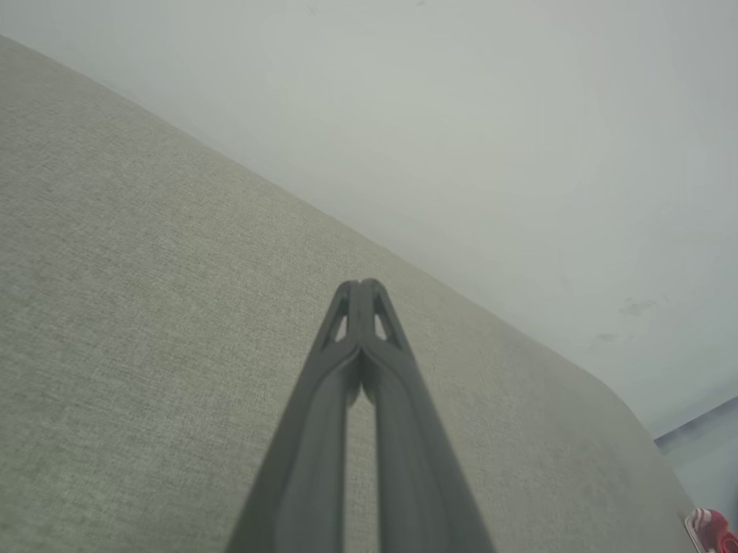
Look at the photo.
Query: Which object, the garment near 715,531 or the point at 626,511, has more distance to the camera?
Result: garment near 715,531
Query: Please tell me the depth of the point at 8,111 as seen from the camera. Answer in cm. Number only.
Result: 26.3
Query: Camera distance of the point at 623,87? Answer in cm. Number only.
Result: 54.1
